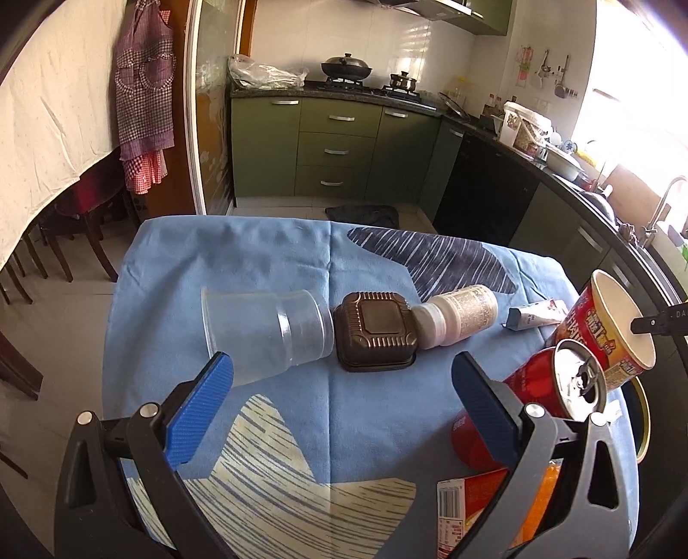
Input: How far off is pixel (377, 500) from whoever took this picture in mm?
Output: Roughly 132 mm.
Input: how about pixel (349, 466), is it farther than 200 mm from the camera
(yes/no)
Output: No.
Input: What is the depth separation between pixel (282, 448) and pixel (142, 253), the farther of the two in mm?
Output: About 95 mm.
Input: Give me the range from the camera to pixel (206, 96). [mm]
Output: Its depth is about 824 mm.
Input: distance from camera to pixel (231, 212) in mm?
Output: Its depth is about 1578 mm.
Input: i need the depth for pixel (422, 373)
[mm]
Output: I'd estimate 210 mm.
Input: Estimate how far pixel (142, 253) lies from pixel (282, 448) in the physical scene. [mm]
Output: Looks like 263 mm.
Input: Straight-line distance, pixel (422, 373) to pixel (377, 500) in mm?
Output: Looks like 114 mm.
